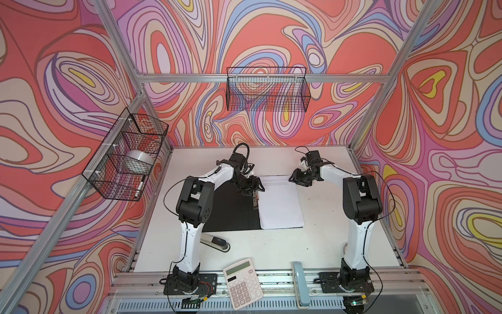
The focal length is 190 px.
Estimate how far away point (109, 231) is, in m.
0.748
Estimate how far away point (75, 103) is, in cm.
60.8
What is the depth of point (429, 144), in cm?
72.6
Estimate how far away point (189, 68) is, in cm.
90.7
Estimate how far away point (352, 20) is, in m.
0.777
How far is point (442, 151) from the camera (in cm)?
67.6
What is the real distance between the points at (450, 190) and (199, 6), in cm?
112.5
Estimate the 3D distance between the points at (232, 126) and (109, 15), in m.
0.690
